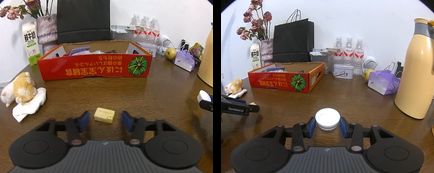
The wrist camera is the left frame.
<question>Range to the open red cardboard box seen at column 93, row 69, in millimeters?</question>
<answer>The depth is 255 mm.</answer>
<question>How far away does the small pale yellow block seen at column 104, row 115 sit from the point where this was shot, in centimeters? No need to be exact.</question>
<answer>16 cm or so.</answer>
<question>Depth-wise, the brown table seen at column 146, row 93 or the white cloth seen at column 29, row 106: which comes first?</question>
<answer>It's the white cloth.</answer>
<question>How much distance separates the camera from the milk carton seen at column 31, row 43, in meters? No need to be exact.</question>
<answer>Its depth is about 0.35 m.</answer>
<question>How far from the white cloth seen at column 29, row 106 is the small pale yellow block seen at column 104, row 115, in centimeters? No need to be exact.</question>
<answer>About 16 cm.</answer>
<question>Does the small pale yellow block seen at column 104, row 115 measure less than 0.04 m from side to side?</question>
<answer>Yes.</answer>
